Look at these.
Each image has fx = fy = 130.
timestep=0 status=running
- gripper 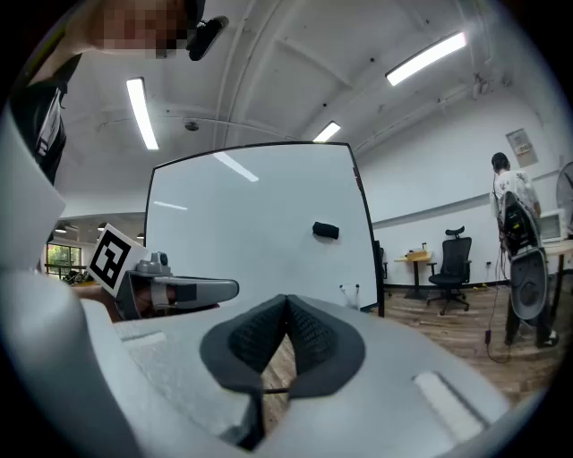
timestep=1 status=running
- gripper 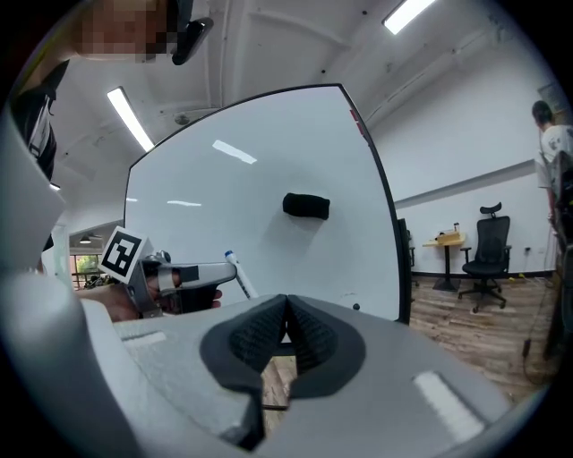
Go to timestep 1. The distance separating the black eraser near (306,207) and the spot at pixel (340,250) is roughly 0.149 m.
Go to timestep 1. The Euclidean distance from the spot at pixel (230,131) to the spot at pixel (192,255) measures 0.458 m.
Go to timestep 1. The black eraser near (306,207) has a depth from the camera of 0.327 m.
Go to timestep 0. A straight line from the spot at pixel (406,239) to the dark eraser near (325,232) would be 2.667 m long.
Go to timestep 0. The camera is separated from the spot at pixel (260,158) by 0.644 m.
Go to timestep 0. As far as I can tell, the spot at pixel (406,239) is 2.137 m from the camera.
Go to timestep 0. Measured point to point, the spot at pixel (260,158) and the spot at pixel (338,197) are 0.447 m apart.
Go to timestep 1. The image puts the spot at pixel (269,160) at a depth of 0.383 m.
